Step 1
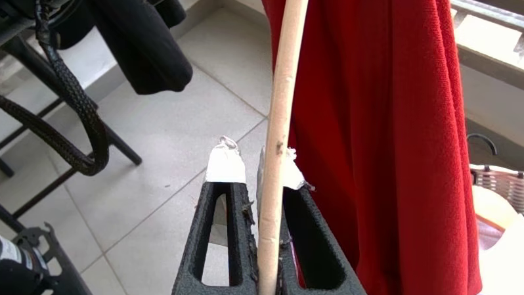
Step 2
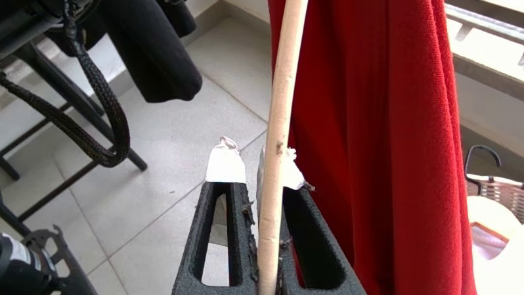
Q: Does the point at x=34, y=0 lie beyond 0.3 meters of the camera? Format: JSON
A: {"estimate": false}
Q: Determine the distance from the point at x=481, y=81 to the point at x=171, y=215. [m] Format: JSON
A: {"estimate_m": 0.839}
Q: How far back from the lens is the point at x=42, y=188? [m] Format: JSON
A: {"estimate_m": 1.490}
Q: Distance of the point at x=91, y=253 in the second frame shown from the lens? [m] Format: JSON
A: {"estimate_m": 1.224}
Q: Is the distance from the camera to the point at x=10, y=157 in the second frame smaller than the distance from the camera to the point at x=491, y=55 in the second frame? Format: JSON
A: {"estimate": false}
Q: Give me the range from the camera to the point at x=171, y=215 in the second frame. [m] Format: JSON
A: {"estimate_m": 1.228}
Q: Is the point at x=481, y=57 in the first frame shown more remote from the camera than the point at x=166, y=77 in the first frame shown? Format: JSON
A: {"estimate": true}
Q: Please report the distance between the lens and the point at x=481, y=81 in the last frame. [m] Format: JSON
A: {"estimate_m": 0.890}
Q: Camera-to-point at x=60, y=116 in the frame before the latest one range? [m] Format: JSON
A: {"estimate_m": 1.617}
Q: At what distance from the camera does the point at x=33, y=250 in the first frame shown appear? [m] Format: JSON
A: {"estimate_m": 0.578}
